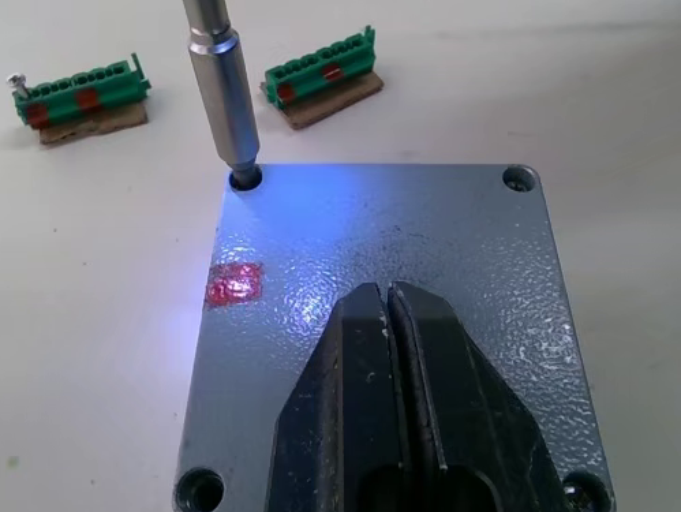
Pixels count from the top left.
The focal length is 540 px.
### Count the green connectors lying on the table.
Two

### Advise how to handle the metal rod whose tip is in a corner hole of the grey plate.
Keep it upright and aligned with the hole

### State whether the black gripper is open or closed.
Closed, or nearly so

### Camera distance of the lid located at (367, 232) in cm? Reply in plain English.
The camera sees the lid located at (367, 232) at a depth of 11.2cm.

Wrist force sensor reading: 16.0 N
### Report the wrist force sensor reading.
16.0 N

